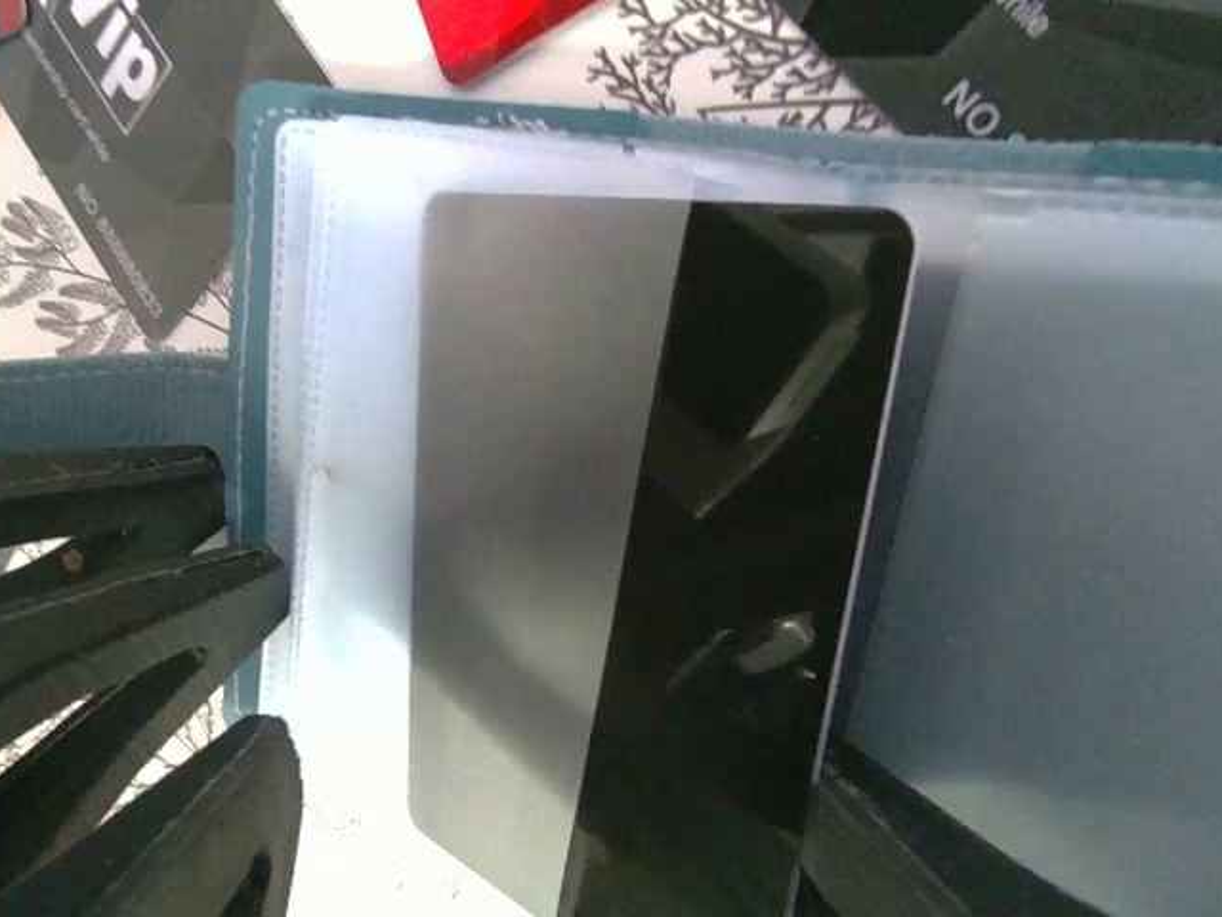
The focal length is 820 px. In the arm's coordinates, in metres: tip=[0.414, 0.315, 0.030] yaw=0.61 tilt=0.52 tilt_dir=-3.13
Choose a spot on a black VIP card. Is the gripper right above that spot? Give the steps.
Black VIP card: at (123, 75)
Spot straight below the gripper: (545, 746)
Error right in the image ~ -0.077 m
Error up in the image ~ 0.090 m
Image right, in the arm's axes = (cos(yaw), sin(yaw)) = (cos(0.61), sin(0.61)) = (0.820, 0.573)
Image up, in the arm's axes = (-sin(yaw), cos(yaw)) = (-0.573, 0.820)
Move = error right * image right + error up * image up = -0.077 * (0.820, 0.573) + 0.090 * (-0.573, 0.820) = (-0.115, 0.030) m
New position = tip + move = (0.414, 0.315) + (-0.115, 0.030) = (0.299, 0.345) m
Length of the move = sqrt((-0.115)**2 + 0.030**2) = 0.119 m
Lined up (within 0.02 m)? 0.119 >= 0.02, so no
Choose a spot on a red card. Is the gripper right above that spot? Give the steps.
Red card: at (464, 56)
Spot straight below the gripper: (545, 746)
Error right in the image ~ -0.015 m
Error up in the image ~ 0.083 m
Image right, in the arm's axes = (cos(yaw), sin(yaw)) = (cos(0.61), sin(0.61)) = (0.820, 0.573)
Image up, in the arm's axes = (-sin(yaw), cos(yaw)) = (-0.573, 0.820)
Move = error right * image right + error up * image up = -0.015 * (0.820, 0.573) + 0.083 * (-0.573, 0.820) = (-0.060, 0.059) m
New position = tip + move = (0.414, 0.315) + (-0.060, 0.059) = (0.354, 0.374) m
Length of the move = sqrt((-0.060)**2 + 0.059**2) = 0.084 m
Lined up (within 0.02 m)? 0.084 >= 0.02, so no
